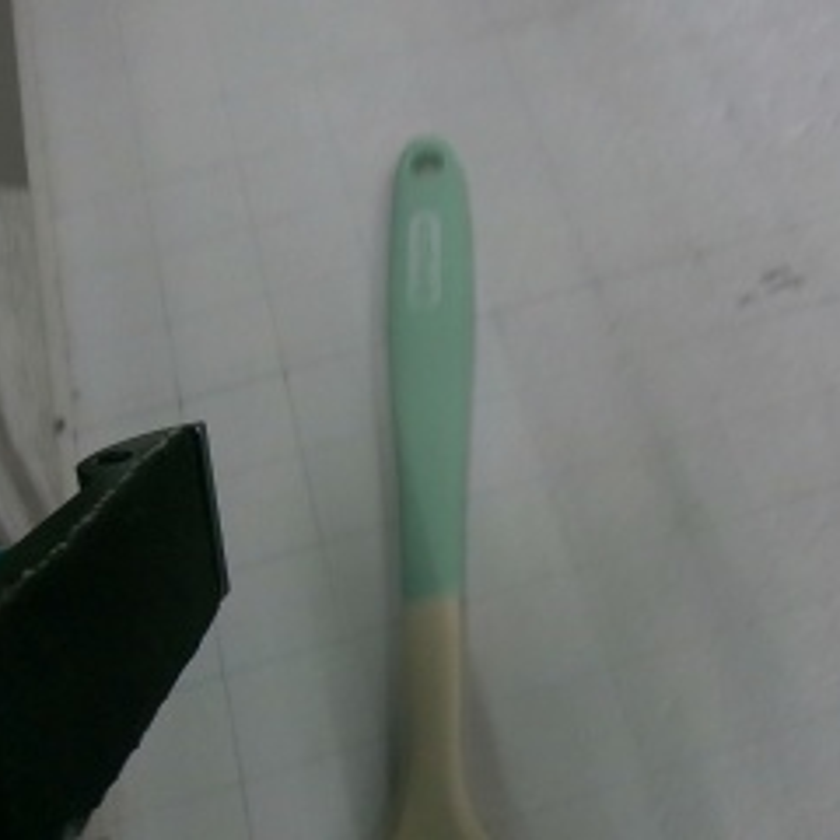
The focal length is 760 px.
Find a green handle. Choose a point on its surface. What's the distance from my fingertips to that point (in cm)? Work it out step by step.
Where the fingertips would meet: pixel (559, 463), depth ≈ 11.2 cm
Green handle: pixel (432, 271), depth ≈ 17.1 cm
Forward = object depth - fingertip depth = 17.1 - 11.2 = 5.9 cm
Right of the fingertips ≈ -2.4 cm
Down from the fingertips ≈ -4.0 cm
Straight-line distance = √(forward² + right² + down²) = √(5.9² + (-2.4)² + (-4.0)²) = 7.5 cm
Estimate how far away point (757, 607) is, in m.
0.145
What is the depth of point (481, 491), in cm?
15.4
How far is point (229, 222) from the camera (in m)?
0.178
